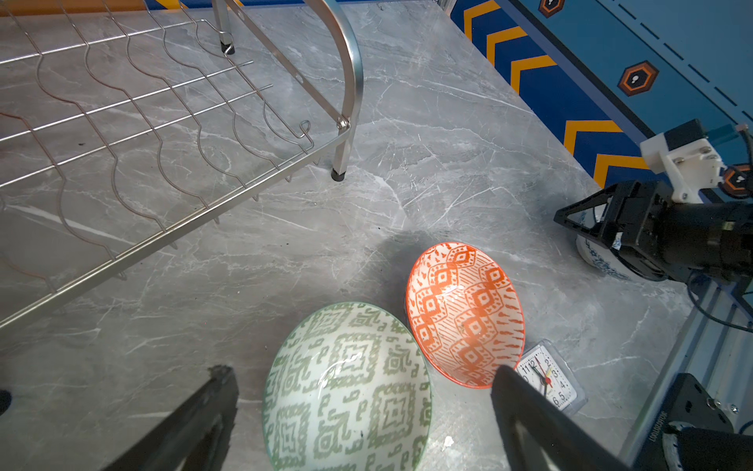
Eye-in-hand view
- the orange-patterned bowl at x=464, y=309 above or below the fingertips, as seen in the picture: above
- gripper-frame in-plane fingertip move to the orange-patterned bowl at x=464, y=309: right 105 mm, down 108 mm
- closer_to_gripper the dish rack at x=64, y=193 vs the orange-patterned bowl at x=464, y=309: the orange-patterned bowl
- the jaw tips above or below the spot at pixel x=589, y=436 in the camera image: above
